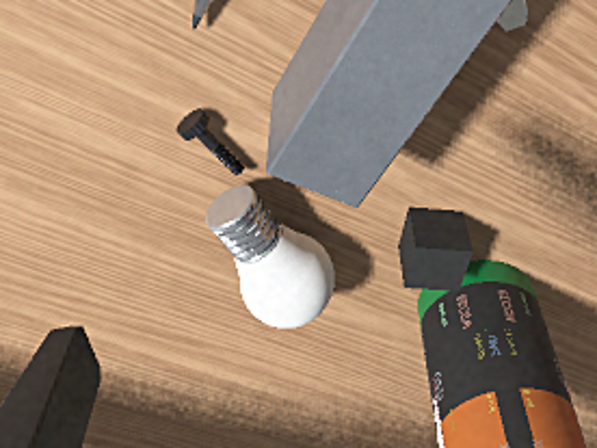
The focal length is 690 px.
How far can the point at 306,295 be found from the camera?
325 millimetres

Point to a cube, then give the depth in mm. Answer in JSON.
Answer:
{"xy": [433, 249], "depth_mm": 323}

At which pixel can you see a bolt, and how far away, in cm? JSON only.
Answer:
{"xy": [208, 139], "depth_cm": 30.3}

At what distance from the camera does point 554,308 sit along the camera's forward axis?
39.6 centimetres

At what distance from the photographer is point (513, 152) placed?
31.7 centimetres

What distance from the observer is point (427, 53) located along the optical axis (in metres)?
0.217

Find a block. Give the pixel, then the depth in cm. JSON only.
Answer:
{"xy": [383, 48], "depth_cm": 21.7}

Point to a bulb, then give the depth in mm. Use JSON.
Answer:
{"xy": [271, 260], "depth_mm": 318}
